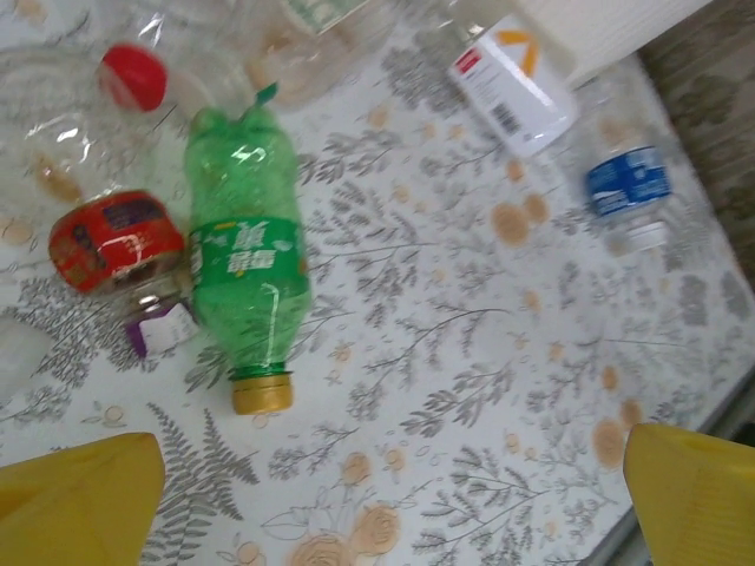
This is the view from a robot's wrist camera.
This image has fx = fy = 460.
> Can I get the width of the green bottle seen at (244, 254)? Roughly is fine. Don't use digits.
Five centimetres.
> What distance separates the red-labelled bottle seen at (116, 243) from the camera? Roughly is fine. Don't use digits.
Twenty centimetres.
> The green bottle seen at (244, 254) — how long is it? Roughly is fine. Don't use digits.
Fifteen centimetres.
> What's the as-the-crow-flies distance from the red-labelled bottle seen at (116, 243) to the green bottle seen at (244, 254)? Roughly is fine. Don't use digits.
Five centimetres.
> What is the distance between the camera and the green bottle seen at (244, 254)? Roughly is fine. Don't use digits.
Twenty-two centimetres.
